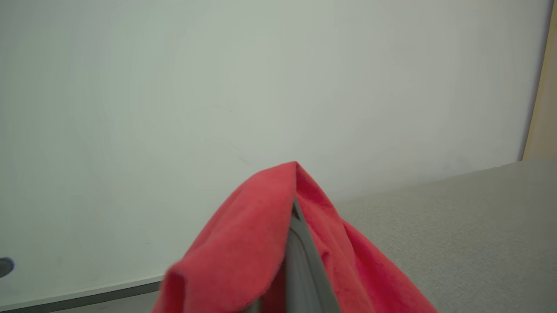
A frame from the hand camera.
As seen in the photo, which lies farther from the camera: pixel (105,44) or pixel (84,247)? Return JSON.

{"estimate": "pixel (84,247)"}

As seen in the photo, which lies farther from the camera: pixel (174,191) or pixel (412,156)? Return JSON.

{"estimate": "pixel (412,156)"}

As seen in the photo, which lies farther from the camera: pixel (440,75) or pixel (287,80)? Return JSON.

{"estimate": "pixel (440,75)"}

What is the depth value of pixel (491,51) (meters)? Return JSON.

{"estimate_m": 0.781}

